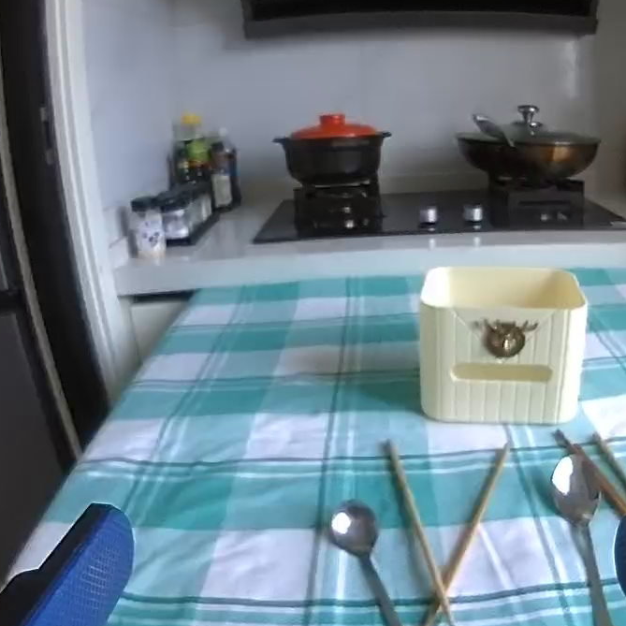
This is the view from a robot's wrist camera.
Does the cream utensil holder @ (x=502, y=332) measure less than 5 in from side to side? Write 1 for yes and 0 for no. 0
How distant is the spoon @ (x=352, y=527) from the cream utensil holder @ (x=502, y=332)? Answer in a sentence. A straight line from the cream utensil holder @ (x=502, y=332) to the spoon @ (x=352, y=527) would be 22.8 cm long.
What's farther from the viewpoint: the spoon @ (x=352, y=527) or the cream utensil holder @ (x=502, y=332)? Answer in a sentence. Between the cream utensil holder @ (x=502, y=332) and the spoon @ (x=352, y=527), the one that lies farther from the camera is the cream utensil holder.
